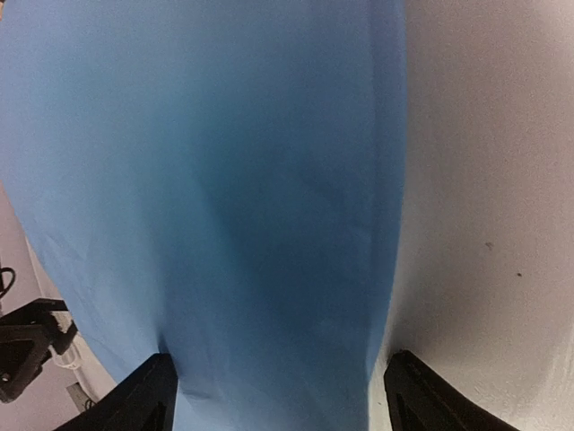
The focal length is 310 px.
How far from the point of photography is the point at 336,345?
0.101 meters

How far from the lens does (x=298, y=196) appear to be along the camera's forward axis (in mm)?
92

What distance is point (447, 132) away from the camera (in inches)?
2.85

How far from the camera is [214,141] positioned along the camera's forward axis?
10.1 centimetres

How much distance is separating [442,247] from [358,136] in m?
0.040

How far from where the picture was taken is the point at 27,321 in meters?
0.240

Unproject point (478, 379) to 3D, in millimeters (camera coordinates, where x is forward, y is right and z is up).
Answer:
(79, 66, -54)

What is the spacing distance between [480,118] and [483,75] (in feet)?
0.038

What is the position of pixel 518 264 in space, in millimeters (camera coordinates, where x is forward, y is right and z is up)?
(67, 66, -13)

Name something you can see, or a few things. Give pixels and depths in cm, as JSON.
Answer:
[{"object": "paper", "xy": [225, 198], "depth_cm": 10.3}]

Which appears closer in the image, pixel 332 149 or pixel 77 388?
pixel 332 149

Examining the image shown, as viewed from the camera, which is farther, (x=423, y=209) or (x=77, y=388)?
(x=77, y=388)

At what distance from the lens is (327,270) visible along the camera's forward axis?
95mm

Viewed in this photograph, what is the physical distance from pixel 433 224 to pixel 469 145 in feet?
0.080

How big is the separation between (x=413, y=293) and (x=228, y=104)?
0.084m

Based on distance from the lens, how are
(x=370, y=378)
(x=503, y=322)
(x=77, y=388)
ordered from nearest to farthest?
(x=503, y=322), (x=370, y=378), (x=77, y=388)

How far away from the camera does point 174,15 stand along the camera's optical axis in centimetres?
9.8

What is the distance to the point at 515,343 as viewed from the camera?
70 mm
